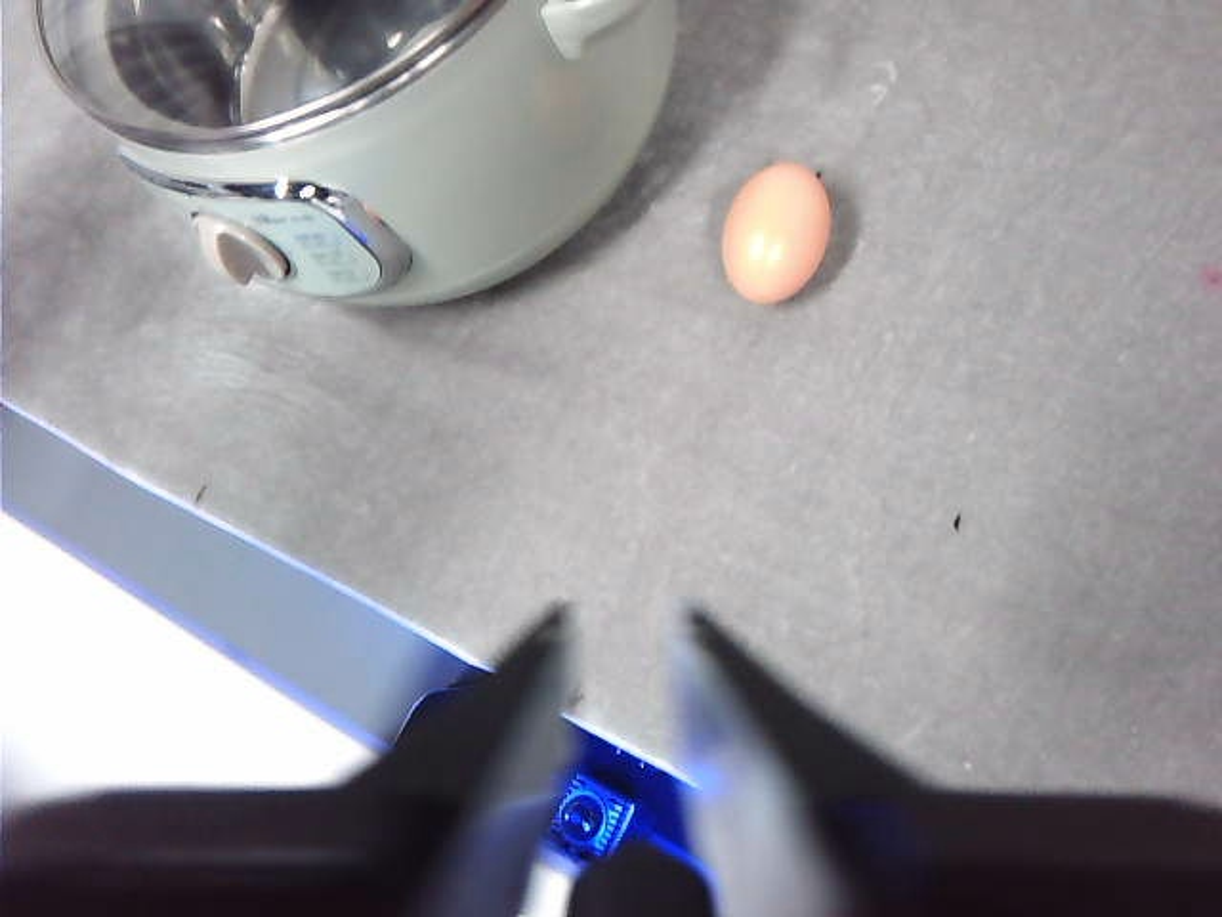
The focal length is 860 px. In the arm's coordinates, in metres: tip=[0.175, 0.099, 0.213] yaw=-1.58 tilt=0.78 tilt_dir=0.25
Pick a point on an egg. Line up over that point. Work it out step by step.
Egg: at (778, 220)
Going straight down, the gripper lands at: (756, 723)
Error right in the image ≈ 0.021 m
Error up in the image ≈ 0.189 m
Image right, in the arm's axes = (cos(yaw), sin(yaw)) = (cos(-1.58), sin(-1.58)) = (-0.009, -1.000)
Image up, in the arm's axes = (-sin(yaw), cos(yaw)) = (1.000, -0.009)
Move = error right × image right + error up × image up = 0.021 × (-0.009, -1.000) + 0.189 × (1.000, -0.009) = (0.189, -0.023) m
New position = tip + move = (0.175, 0.099) + (0.189, -0.023) = (0.364, 0.076) m
Distance to move = √(0.189² + (-0.023)²) = 0.190 m
Lined up to begin with (within 0.02 m)? 0.190 ≥ 0.02, so no
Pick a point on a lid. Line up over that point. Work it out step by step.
Lid: at (180, 75)
Going straight down, the gripper lands at: (756, 723)
Error right in the image ≈ -0.239 m
Error up in the image ≈ 0.277 m
Image right, in the arm's axes = (cos(yaw), sin(yaw)) = (cos(-1.58), sin(-1.58)) = (-0.009, -1.000)
Image up, in the arm's axes = (-sin(yaw), cos(yaw)) = (1.000, -0.009)
Move = error right × image right + error up × image up = -0.239 × (-0.009, -1.000) + 0.277 × (1.000, -0.009) = (0.279, 0.237) m
New position = tip + move = (0.175, 0.099) + (0.279, 0.237) = (0.454, 0.336) m
Distance to move = √(0.279² + 0.237²) = 0.366 m
Lined up to begin with (within 0.02 m)? 0.366 ≥ 0.02, so no
